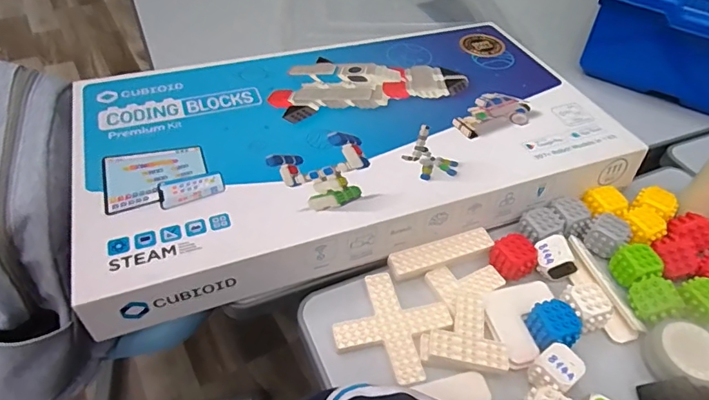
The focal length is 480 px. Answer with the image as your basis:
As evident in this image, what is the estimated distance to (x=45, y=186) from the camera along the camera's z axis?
449 millimetres

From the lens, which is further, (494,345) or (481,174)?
(481,174)

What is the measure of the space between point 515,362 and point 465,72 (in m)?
0.355

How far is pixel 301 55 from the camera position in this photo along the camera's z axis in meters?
0.599

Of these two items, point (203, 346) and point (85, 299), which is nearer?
point (85, 299)

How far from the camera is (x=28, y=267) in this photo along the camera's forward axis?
1.551 ft

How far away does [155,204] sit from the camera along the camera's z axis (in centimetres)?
41.5

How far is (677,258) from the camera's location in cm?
44.6

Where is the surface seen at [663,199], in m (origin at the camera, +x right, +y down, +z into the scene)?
(0.319, -0.001, 0.494)

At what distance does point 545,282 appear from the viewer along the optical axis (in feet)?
1.463

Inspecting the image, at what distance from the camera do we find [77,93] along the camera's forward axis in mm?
510

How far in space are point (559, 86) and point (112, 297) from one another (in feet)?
1.714

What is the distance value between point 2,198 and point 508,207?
0.475 meters

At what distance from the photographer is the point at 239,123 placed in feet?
1.646

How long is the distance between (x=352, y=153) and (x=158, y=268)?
20.9 cm

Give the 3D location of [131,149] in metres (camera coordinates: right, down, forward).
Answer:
(-0.216, -0.049, 0.459)

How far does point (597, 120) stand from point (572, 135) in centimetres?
4.5

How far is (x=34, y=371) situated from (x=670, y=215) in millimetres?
704

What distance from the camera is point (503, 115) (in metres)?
0.530

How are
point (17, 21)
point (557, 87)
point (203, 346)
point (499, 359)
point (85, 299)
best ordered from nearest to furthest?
1. point (85, 299)
2. point (499, 359)
3. point (557, 87)
4. point (203, 346)
5. point (17, 21)

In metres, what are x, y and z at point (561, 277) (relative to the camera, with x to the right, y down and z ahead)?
(0.194, 0.072, 0.450)

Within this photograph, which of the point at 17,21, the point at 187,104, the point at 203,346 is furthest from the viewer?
the point at 17,21

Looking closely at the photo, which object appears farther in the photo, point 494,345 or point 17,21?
point 17,21
